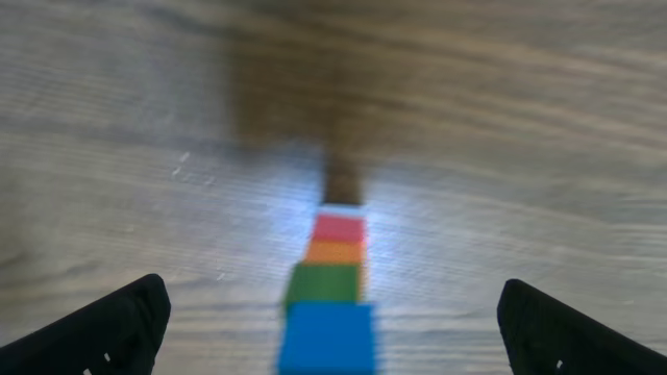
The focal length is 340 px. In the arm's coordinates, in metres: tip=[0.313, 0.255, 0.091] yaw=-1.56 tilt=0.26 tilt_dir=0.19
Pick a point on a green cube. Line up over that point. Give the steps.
Green cube: at (323, 282)
Spot straight below the gripper: (341, 215)
Error right in the picture ≈ -0.004 m
Error up in the picture ≈ -0.009 m
Picture right, in the arm's axes = (cos(yaw), sin(yaw)) = (cos(-1.56), sin(-1.56)) = (0.011, -1.000)
Picture up, in the arm's axes = (-sin(yaw), cos(yaw)) = (1.000, 0.011)
Move = error right × picture right + error up × picture up = -0.004 × (0.011, -1.000) + (-0.009) × (1.000, 0.011) = (-0.009, 0.004) m
New position = tip + move = (0.313, 0.255) + (-0.009, 0.004) = (0.304, 0.259) m
Distance to move = √((-0.009)² + 0.004²) = 0.010 m
Lined up before moving (within 0.02 m)? 0.010 < 0.02, so yes
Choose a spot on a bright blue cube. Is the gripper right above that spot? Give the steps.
Bright blue cube: at (329, 338)
Spot straight below the gripper: (341, 215)
Error right in the picture ≈ 0.000 m
Error up in the picture ≈ -0.011 m
Picture right, in the arm's axes = (cos(yaw), sin(yaw)) = (cos(-1.56), sin(-1.56)) = (0.011, -1.000)
Picture up, in the arm's axes = (-sin(yaw), cos(yaw)) = (1.000, 0.011)
Move = error right × picture right + error up × picture up = 0.000 × (0.011, -1.000) + (-0.011) × (1.000, 0.011) = (-0.011, 0.000) m
New position = tip + move = (0.313, 0.255) + (-0.011, 0.000) = (0.302, 0.255) m
Distance to move = √((-0.011)² + 0.000²) = 0.011 m
Lined up (within 0.02 m)? 0.011 < 0.02, so yes
